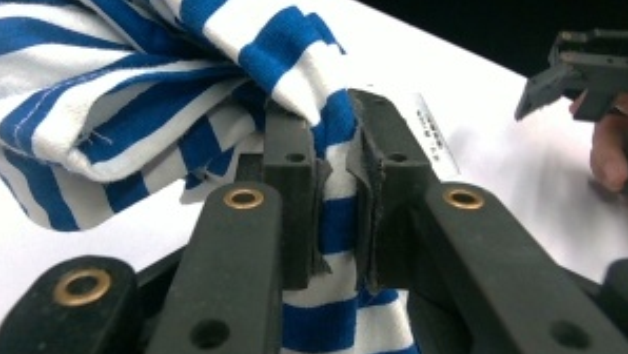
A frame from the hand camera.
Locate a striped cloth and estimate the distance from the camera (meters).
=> x=108, y=76, 0.096 m
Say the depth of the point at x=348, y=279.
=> 0.098 m
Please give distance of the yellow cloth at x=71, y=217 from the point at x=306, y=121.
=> I can't tell, because I don't see any yellow cloth.
